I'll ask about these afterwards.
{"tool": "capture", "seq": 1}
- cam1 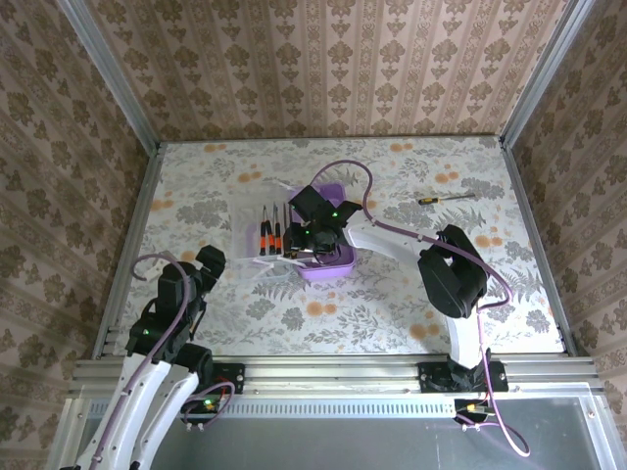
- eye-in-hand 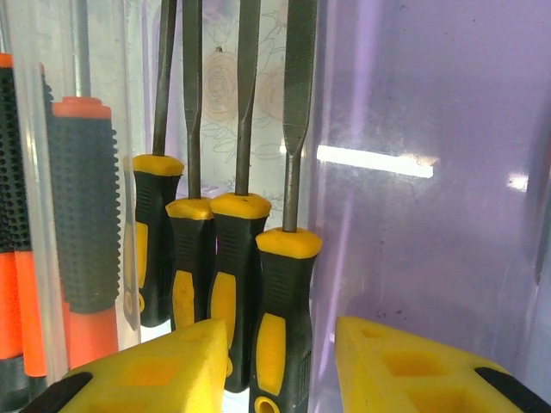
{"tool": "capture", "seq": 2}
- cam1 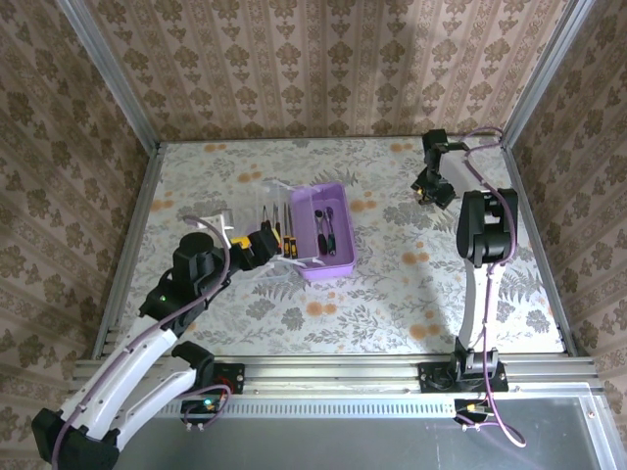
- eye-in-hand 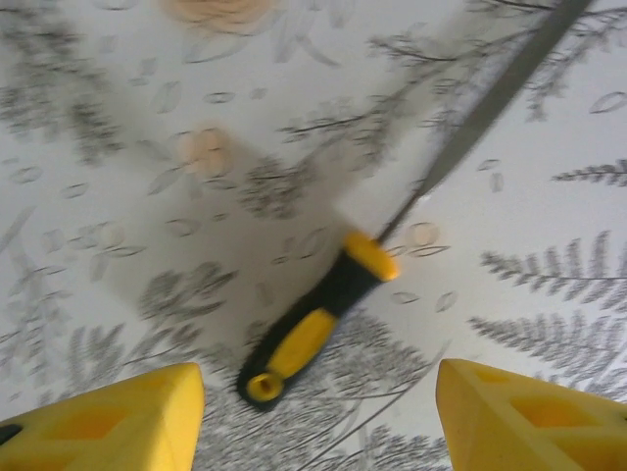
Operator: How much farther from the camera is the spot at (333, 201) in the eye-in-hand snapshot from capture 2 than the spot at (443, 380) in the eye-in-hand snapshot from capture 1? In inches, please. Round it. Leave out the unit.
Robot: 2
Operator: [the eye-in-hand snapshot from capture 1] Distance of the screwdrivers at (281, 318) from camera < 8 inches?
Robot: yes
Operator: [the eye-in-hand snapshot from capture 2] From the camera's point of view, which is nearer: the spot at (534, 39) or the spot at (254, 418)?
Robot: spot at (534, 39)
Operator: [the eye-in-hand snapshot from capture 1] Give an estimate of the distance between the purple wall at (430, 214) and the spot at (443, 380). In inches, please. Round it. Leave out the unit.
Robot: 4
